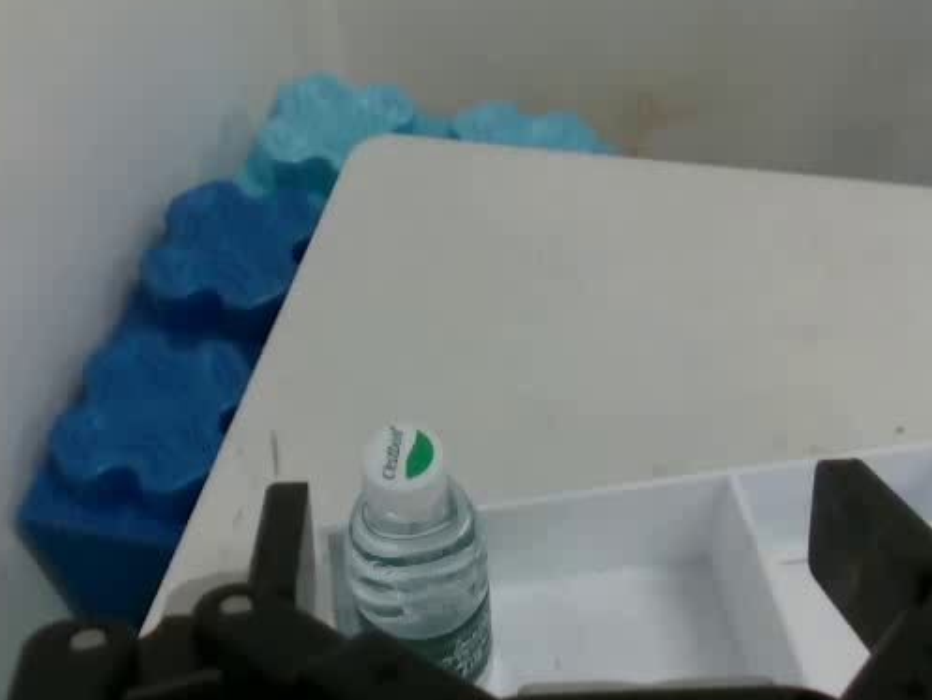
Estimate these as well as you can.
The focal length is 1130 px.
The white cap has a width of 30mm.
